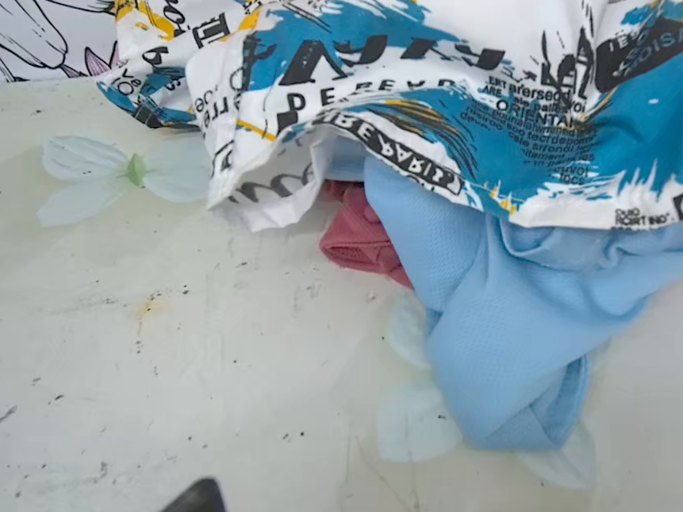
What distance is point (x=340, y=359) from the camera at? Seen from the camera, point (x=340, y=359) lies at a depth of 24.1cm.
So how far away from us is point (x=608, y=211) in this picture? The z-distance from the camera to point (x=608, y=211) is 15.3cm.
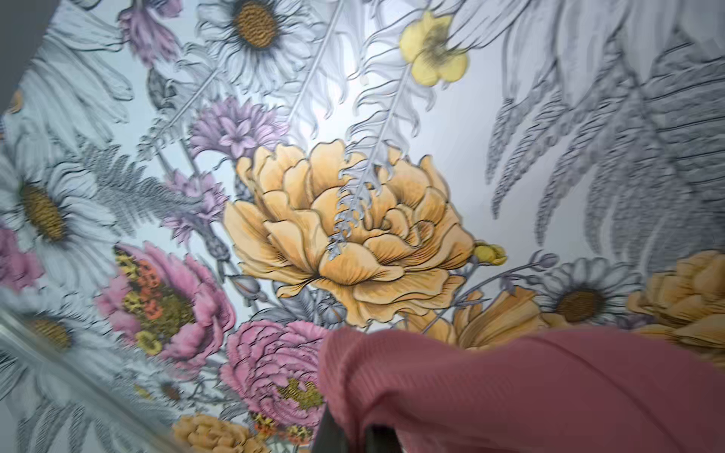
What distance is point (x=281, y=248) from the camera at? Seen from the camera, point (x=281, y=248) lies at a depth of 39.0cm.
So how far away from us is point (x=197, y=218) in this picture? The z-distance from the camera to point (x=197, y=218) is 39.1cm.
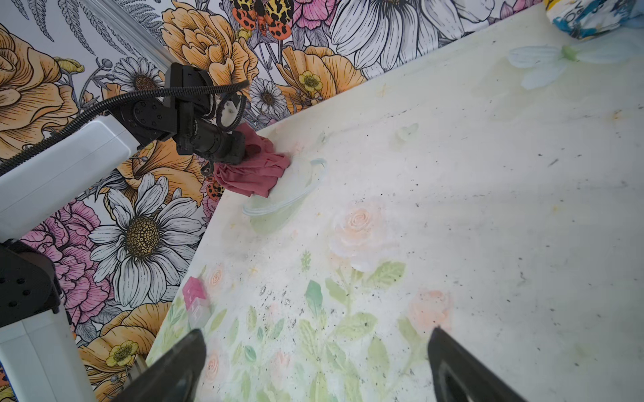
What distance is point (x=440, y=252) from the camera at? Seen from the camera, point (x=440, y=252) lies at a depth of 26.1cm.
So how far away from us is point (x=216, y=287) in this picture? The z-distance from the camera to point (x=216, y=287) is 51.9cm.
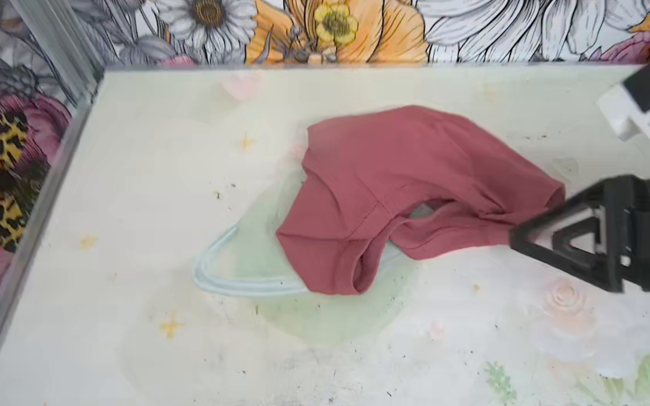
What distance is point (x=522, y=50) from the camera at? Seen from the camera, point (x=522, y=50) lies at a depth of 56.6cm.
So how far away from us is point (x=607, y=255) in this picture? The z-distance from the camera to point (x=607, y=255) is 22.7cm.
